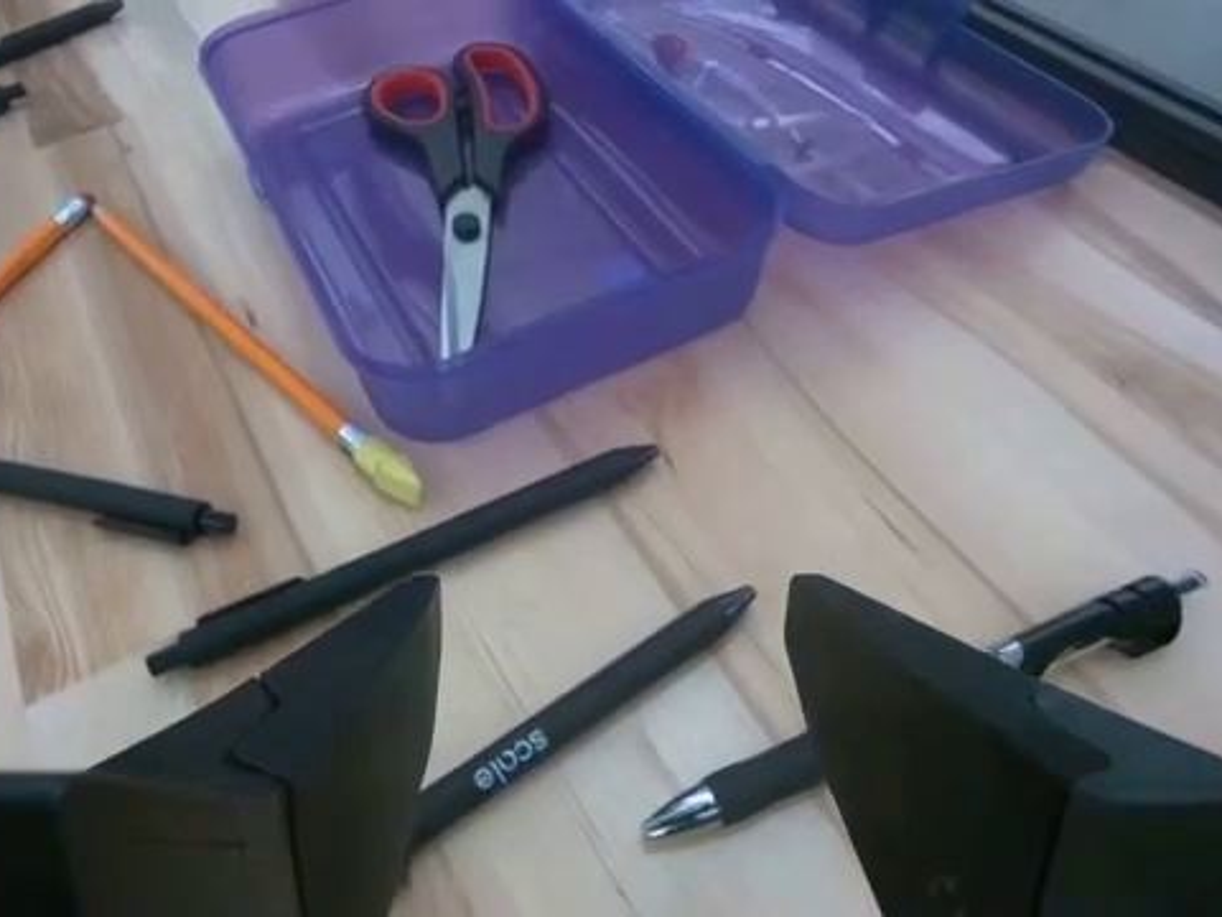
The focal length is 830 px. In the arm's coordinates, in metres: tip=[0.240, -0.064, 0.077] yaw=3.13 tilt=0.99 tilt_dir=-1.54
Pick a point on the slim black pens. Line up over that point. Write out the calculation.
Slim black pens: at (574, 701)
Going straight down, the gripper lands at: (613, 796)
Offset right in the picture ≈ -0.008 m
Offset up in the picture ≈ 0.020 m
Picture right, in the arm's axes = (cos(yaw), sin(yaw)) = (cos(3.13), sin(3.13)) = (-1.000, 0.012)
Picture up, in the arm's axes = (-sin(yaw), cos(yaw)) = (-0.012, -1.000)
Move = offset right × picture right + offset up × picture up = -0.008 × (-1.000, 0.012) + 0.020 × (-0.012, -1.000) = (0.008, -0.020) m
Goal = tip + move = (0.240, -0.064) + (0.008, -0.020) = (0.248, -0.084) m
Length of the move = √(0.008² + (-0.020)²) = 0.022 m
Lined up already (within 0.02 m)? 0.022 ≥ 0.02, so no
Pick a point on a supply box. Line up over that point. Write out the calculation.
Supply box: at (561, 266)
Going straight down, the gripper lands at: (613, 796)
Offset right in the picture ≈ -0.010 m
Offset up in the picture ≈ 0.175 m
Picture right, in the arm's axes = (cos(yaw), sin(yaw)) = (cos(3.13), sin(3.13)) = (-1.000, 0.012)
Picture up, in the arm's axes = (-sin(yaw), cos(yaw)) = (-0.012, -1.000)
Move = offset right × picture right + offset up × picture up = -0.010 × (-1.000, 0.012) + 0.175 × (-0.012, -1.000) = (0.008, -0.175) m
Goal = tip + move = (0.240, -0.064) + (0.008, -0.175) = (0.248, -0.239) m
Length of the move = √(0.008² + (-0.175)²) = 0.175 m
Lined up already (within 0.02 m)? 0.175 ≥ 0.02, so no
